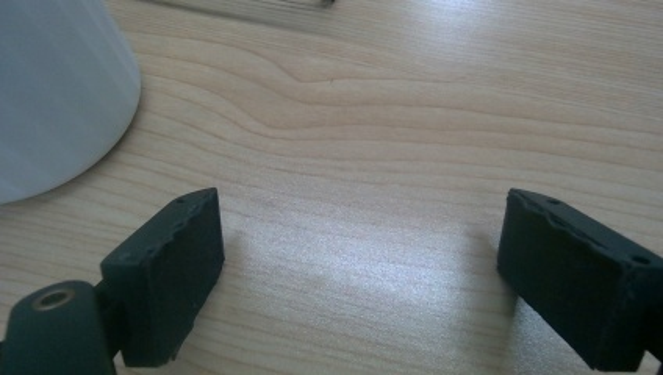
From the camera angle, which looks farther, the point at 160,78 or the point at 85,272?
the point at 160,78

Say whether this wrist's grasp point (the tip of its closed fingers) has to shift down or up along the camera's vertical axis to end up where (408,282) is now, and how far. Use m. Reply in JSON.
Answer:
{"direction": "down", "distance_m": 0.019}

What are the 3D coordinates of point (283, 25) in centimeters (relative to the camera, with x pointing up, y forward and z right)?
(7.3, 15.1, -2.1)

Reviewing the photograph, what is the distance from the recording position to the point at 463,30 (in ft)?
0.49

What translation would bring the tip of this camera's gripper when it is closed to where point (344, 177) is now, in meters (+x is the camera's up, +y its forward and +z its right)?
(0.012, 0.003, -0.004)

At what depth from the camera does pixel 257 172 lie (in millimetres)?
116

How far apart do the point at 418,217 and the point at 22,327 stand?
95 mm

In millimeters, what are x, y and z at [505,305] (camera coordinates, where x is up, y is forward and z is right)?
(-33, 96, 50)

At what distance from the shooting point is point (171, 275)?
6.6 centimetres

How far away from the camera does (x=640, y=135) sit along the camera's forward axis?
12.3 centimetres

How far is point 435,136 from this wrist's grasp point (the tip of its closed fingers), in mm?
41

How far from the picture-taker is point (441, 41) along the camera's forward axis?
0.15m

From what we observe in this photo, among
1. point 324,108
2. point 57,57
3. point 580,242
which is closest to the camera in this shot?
point 580,242

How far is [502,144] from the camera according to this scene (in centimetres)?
12.1

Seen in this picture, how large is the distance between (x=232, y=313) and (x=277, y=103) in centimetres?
7.7

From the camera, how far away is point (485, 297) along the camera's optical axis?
0.10 meters

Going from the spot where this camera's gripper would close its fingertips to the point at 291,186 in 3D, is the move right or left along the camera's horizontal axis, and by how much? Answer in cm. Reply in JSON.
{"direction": "left", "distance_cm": 2.2}

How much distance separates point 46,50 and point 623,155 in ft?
0.59

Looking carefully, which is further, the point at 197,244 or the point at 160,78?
the point at 160,78

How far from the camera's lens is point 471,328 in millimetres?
93

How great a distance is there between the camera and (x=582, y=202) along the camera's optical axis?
111 mm

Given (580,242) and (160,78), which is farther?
(160,78)

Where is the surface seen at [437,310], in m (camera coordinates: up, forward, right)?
(-0.034, 0.095, 0.030)

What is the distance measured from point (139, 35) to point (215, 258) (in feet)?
0.39

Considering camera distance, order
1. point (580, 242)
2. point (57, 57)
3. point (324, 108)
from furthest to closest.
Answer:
point (324, 108) → point (57, 57) → point (580, 242)

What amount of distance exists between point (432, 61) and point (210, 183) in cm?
10.1
